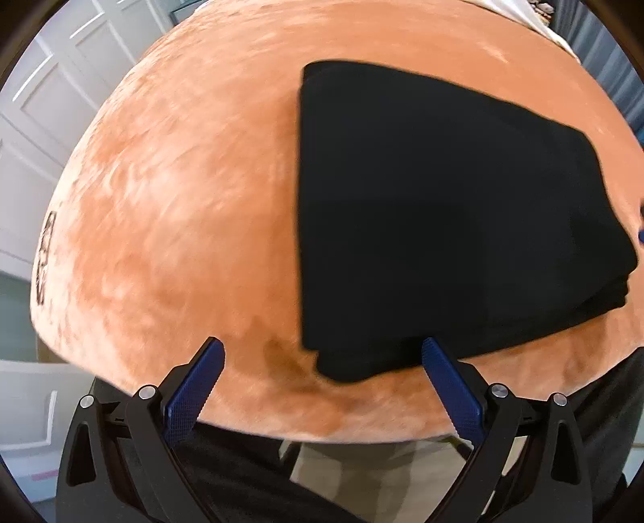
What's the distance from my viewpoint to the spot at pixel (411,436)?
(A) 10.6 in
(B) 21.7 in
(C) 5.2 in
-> (C) 5.2 in
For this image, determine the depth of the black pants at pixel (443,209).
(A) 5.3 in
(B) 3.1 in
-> (A) 5.3 in
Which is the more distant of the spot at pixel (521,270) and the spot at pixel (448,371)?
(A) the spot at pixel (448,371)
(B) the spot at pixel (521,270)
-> (B) the spot at pixel (521,270)
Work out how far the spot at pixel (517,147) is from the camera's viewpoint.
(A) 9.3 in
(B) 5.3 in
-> (B) 5.3 in
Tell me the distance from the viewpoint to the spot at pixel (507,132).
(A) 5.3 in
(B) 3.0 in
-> (A) 5.3 in
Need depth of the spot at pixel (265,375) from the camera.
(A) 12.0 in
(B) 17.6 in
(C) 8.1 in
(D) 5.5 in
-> (D) 5.5 in
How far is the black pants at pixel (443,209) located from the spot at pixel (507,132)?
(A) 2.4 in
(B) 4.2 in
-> (B) 4.2 in
